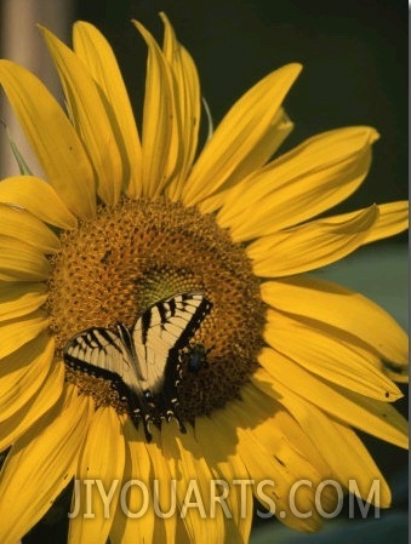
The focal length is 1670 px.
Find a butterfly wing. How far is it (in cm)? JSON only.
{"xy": [166, 336], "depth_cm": 73.2}
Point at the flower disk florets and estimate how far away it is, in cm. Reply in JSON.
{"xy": [154, 274], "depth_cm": 76.3}
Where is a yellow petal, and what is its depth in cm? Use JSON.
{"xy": [182, 103], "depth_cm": 76.5}
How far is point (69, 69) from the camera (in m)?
0.733
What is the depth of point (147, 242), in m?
0.761
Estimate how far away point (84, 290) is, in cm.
74.2
